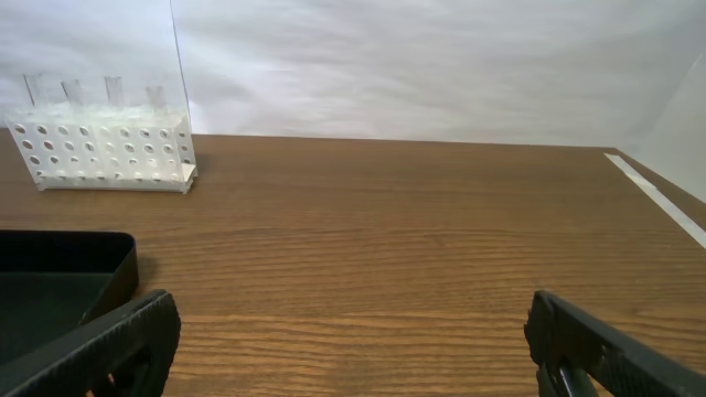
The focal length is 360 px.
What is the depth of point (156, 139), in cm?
40.8
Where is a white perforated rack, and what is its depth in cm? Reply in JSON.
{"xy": [96, 148], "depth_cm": 40.7}
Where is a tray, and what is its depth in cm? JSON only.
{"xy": [67, 269], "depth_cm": 31.9}
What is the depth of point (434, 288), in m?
0.343
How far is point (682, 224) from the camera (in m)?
0.468
